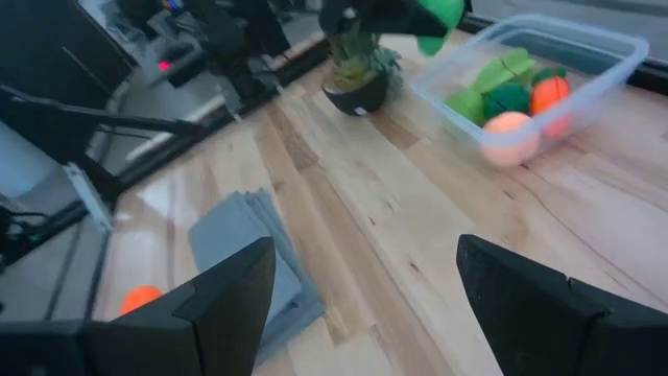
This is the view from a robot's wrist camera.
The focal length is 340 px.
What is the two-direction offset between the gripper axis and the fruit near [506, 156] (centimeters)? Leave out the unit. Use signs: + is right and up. (+15.7, -3.0)
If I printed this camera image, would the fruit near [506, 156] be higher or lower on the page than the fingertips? higher
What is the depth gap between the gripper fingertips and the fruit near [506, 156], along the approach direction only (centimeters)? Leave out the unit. 22.7
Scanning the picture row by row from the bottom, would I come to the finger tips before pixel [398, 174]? yes
